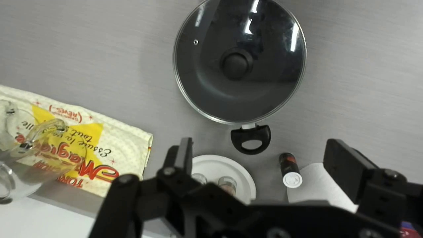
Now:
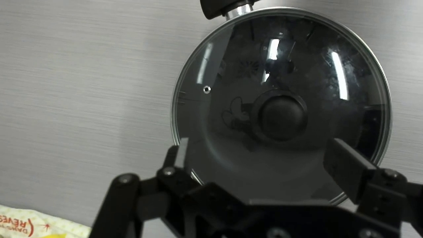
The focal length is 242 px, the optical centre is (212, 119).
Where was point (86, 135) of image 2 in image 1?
[114, 59]
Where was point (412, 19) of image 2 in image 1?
out of view
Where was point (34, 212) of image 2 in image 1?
[81, 107]
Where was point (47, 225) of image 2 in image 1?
[90, 117]
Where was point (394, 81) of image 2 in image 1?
[330, 42]
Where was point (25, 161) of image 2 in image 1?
[72, 74]
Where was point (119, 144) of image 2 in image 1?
[137, 68]
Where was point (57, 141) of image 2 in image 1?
[93, 62]
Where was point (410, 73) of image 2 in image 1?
[342, 37]
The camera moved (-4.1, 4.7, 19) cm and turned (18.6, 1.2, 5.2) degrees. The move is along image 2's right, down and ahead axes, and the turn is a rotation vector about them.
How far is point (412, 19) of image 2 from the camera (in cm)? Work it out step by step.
Same point in image 1: out of view, so can't triangulate
Depth by eye ~ 35.8 cm
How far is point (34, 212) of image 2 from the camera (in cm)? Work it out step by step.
Same point in image 1: (81, 107)
Lens distortion: small
With the camera's turn undone = (81, 107) rotated by (-18.6, -1.2, -5.2) degrees = (71, 201)
Parallax in x = 71 - 34 = 37 px
Pixels from centre = 71 - 212 = -141 px
Depth = (focal length * move right - pixels from centre * move ahead) / parallax = (242 * (-4.1) - (-141) * 19) / 37 = (-992.2 - (-2679)) / 37 = 1686.8 / 37 = 45.6 cm
